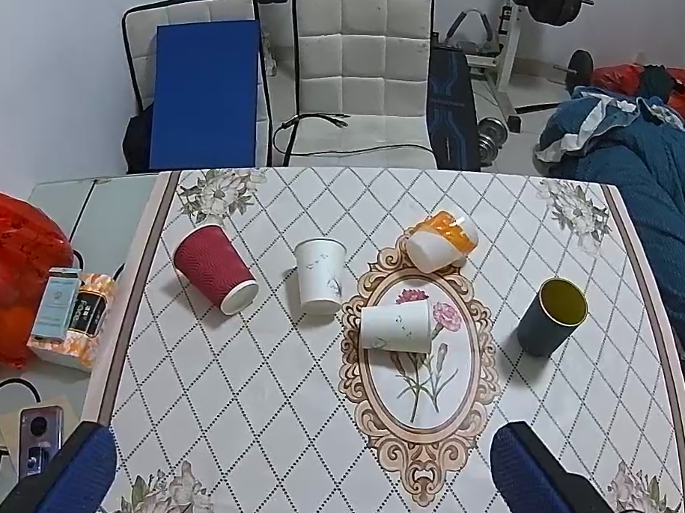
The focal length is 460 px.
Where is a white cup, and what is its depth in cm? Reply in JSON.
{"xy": [318, 277], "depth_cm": 61.2}
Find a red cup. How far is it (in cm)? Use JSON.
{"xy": [215, 270], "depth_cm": 62.4}
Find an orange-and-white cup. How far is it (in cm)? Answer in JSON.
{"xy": [440, 238], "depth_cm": 62.8}
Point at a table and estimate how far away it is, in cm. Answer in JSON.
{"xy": [268, 499], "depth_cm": 51.2}
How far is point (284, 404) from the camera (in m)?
0.58
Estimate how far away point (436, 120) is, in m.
1.77
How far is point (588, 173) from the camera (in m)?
1.50
